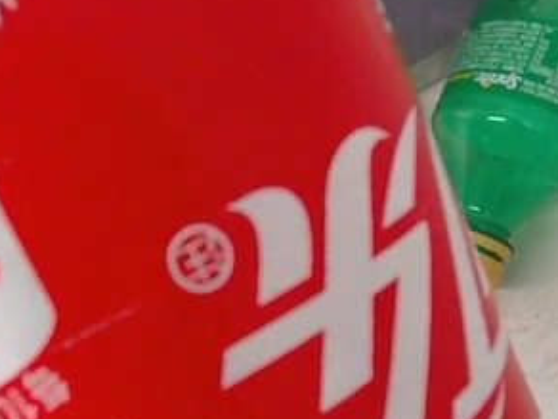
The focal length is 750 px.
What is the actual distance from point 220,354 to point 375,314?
0.015m

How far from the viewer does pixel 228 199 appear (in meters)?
0.061

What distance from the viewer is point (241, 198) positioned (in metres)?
0.061

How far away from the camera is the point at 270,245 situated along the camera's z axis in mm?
62

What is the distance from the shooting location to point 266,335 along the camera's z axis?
0.061 metres

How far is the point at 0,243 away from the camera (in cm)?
5.3

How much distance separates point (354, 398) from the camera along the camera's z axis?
0.063 meters

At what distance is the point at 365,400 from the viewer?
64 mm

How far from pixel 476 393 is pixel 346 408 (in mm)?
14

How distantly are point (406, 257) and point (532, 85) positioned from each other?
0.724ft

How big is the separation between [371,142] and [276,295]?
0.65 inches

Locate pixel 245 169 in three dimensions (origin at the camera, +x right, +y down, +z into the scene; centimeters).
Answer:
(-0.3, -0.3, 6.1)

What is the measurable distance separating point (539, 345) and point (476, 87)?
99 mm

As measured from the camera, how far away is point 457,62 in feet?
0.957

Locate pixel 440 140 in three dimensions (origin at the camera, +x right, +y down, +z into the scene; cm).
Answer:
(6.1, -2.5, 29.0)

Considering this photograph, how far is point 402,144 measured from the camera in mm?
71

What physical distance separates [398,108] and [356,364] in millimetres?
25

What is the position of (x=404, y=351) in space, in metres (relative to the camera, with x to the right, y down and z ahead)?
(0.011, 0.013, 0.066)
